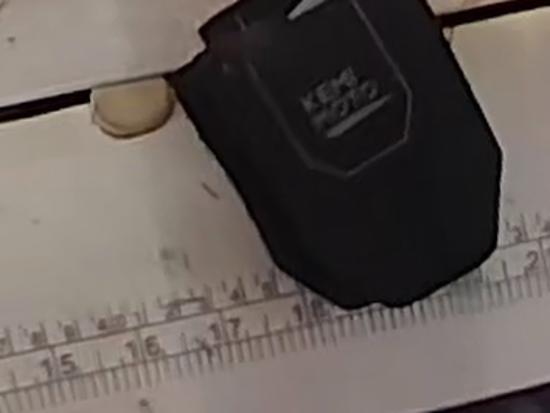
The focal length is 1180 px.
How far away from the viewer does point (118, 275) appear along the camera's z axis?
357 millimetres

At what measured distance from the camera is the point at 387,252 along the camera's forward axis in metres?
0.338

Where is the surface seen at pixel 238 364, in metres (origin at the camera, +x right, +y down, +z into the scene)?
(-0.011, 0.048, 0.357)

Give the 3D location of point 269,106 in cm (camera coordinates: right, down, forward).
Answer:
(-0.1, -2.8, 33.4)

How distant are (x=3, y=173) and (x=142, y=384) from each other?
0.246 ft

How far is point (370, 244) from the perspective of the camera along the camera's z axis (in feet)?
1.108

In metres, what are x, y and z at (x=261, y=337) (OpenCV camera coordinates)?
(-0.004, 0.040, 0.358)

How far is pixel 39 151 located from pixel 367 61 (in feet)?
0.333

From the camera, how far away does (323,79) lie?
33.5cm

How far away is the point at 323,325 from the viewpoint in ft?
1.180

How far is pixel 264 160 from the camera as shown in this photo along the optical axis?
0.335 metres

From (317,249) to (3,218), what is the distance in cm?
9.5

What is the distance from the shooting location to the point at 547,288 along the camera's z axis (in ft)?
1.198

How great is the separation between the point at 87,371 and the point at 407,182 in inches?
4.39

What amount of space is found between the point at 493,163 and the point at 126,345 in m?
0.122

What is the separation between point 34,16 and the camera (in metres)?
0.354

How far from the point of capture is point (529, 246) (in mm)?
365
